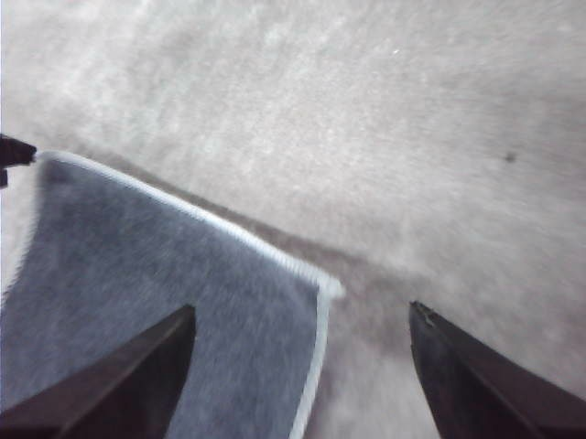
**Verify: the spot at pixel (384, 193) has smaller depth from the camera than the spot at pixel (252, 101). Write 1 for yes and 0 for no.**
1

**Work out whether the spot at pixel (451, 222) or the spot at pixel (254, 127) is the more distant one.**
spot at pixel (254, 127)

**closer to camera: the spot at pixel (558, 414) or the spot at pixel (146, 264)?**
spot at pixel (558, 414)

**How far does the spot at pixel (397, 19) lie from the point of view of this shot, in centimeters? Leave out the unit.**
21.7

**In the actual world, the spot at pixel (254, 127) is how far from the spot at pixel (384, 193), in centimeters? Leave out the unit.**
8.9

